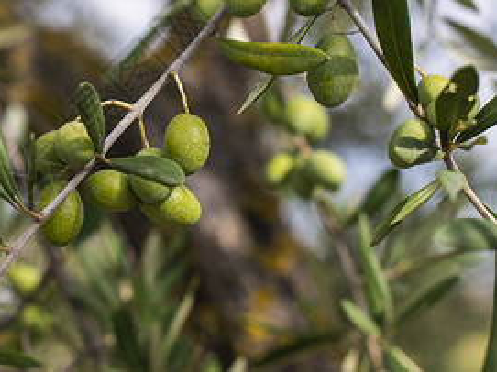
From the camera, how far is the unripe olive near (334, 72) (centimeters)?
28.0 centimeters
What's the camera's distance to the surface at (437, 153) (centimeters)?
27.6 centimeters
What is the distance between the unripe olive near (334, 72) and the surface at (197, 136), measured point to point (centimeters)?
3.7 centimeters
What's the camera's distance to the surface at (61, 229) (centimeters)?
27.6 centimeters
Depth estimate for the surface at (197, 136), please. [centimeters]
28.0 centimeters
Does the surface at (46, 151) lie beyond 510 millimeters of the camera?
no
